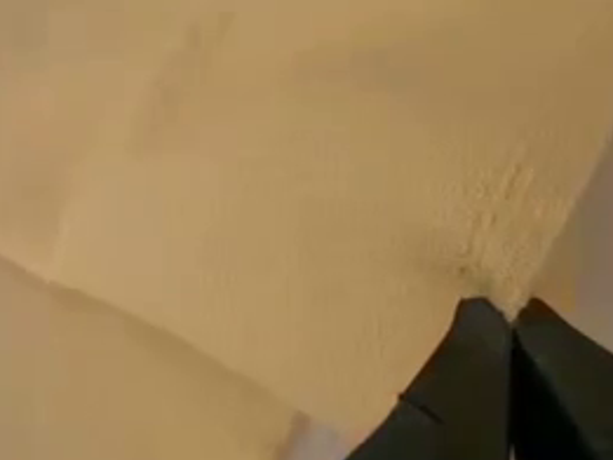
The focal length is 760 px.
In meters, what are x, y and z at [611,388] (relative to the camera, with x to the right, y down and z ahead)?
(0.031, 0.016, 0.073)

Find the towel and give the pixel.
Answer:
(214, 92)

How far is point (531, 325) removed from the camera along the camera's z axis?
3.65 inches

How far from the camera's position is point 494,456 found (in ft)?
0.207

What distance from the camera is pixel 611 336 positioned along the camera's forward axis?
0.695ft

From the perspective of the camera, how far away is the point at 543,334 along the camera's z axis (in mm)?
90

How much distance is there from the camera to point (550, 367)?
0.080 meters

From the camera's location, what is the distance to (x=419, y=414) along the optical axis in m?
0.071

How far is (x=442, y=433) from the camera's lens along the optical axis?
0.067 meters

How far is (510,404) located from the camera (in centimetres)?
8.0
